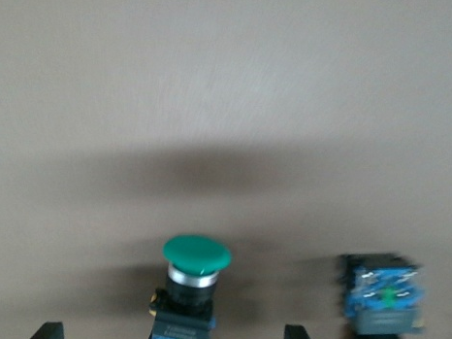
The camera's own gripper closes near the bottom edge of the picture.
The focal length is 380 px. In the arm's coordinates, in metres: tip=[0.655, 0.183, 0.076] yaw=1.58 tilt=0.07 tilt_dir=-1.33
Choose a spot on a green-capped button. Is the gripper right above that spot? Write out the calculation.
Green-capped button: pixel (185, 298)
Spot straight below the gripper: (187, 292)
Error right in the image ≈ -0.002 m
Error up in the image ≈ -0.005 m
Image right, in the arm's axes = (cos(yaw), sin(yaw)) = (cos(1.58), sin(1.58)) = (-0.009, 1.000)
Image up, in the arm's axes = (-sin(yaw), cos(yaw)) = (-1.000, -0.009)
Move = error right * image right + error up * image up = -0.002 * (-0.009, 1.000) + (-0.005) * (-1.000, -0.009) = (0.005, -0.002) m
New position = tip + move = (0.655, 0.183) + (0.005, -0.002) = (0.660, 0.181) m
Length of the move = sqrt(0.005^2 + (-0.002)^2) = 0.005 m
Lined up (within 0.02 m)? 0.005 < 0.02, so yes
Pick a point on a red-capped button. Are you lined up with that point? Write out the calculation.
Red-capped button: pixel (383, 325)
Spot straight below the gripper: (187, 292)
Error right in the image ≈ 0.109 m
Error up in the image ≈ -0.019 m
Image right, in the arm's axes = (cos(yaw), sin(yaw)) = (cos(1.58), sin(1.58)) = (-0.009, 1.000)
Image up, in the arm's axes = (-sin(yaw), cos(yaw)) = (-1.000, -0.009)
Move = error right * image right + error up * image up = 0.109 * (-0.009, 1.000) + (-0.019) * (-1.000, -0.009) = (0.018, 0.109) m
New position = tip + move = (0.655, 0.183) + (0.018, 0.109) = (0.673, 0.292) m
Length of the move = sqrt(0.018^2 + 0.109^2) = 0.110 m
Lined up (within 0.02 m)? 0.110 >= 0.02, so no
